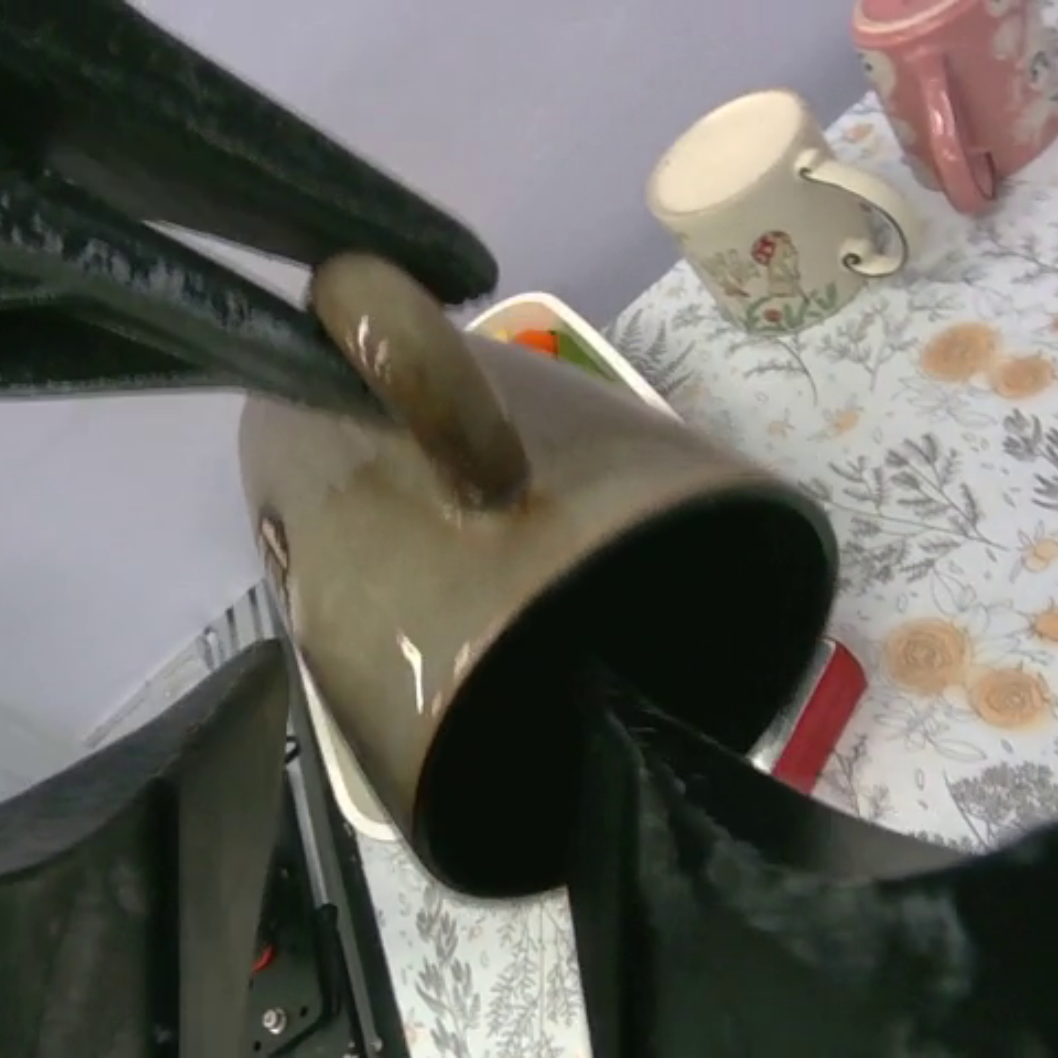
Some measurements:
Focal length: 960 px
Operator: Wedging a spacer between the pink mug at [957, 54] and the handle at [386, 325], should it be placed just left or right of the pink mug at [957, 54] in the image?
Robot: left
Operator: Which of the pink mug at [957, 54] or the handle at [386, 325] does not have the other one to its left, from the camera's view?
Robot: the handle
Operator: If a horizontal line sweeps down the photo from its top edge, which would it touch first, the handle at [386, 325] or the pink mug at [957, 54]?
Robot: the pink mug
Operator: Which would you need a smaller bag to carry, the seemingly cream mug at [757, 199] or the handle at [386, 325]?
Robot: the handle
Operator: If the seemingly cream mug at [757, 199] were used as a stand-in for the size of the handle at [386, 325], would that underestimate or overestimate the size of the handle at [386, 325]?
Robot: overestimate
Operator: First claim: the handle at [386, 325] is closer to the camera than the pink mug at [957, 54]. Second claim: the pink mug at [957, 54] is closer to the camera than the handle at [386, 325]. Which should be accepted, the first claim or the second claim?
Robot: the first claim
